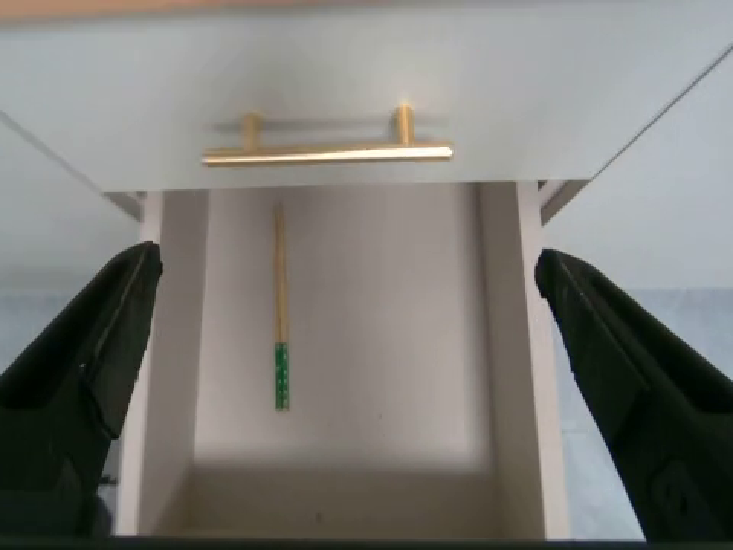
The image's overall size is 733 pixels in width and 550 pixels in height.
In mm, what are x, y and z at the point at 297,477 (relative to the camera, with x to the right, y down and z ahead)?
(-75, 216, 527)

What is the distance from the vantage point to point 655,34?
284mm

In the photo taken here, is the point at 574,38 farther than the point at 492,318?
No

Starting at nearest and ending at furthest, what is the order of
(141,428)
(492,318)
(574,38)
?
(574,38) → (141,428) → (492,318)

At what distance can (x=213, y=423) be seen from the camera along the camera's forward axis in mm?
536

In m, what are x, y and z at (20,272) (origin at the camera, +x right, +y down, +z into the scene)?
(-0.514, -0.003, 0.687)

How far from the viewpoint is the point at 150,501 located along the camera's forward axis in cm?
41.6

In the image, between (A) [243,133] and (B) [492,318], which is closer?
(A) [243,133]

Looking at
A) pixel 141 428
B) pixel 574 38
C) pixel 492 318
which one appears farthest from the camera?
pixel 492 318

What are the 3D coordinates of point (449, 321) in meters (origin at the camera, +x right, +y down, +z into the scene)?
(0.093, 0.053, 0.585)

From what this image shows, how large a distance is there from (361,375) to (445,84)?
34.6cm

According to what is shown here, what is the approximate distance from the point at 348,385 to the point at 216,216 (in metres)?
0.257

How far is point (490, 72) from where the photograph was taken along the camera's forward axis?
0.300m

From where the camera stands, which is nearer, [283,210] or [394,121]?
[394,121]

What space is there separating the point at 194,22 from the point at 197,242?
0.344m

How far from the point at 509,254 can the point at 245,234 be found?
30.3 centimetres

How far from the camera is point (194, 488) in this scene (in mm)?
517

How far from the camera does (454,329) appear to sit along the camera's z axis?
1.910 ft

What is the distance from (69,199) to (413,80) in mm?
330

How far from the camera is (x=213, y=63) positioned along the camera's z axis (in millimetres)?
265

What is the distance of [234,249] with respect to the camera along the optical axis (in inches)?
23.17

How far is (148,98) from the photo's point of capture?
0.291m

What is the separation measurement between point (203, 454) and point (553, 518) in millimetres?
345
